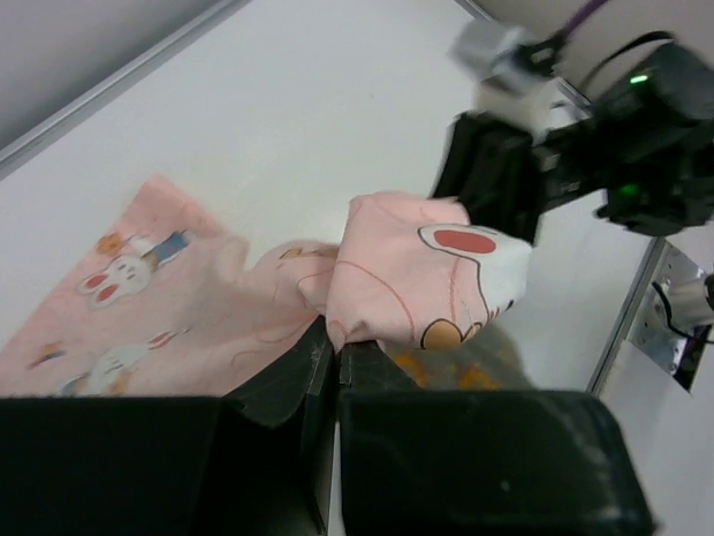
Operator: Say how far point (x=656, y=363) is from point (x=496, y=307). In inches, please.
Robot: 25.5
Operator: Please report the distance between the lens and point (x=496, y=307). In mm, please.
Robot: 138
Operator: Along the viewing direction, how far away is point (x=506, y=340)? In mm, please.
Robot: 585
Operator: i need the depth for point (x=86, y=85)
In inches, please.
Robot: 21.4
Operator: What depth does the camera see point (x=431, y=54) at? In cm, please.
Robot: 71.2
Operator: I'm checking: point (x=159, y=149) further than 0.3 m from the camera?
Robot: Yes.
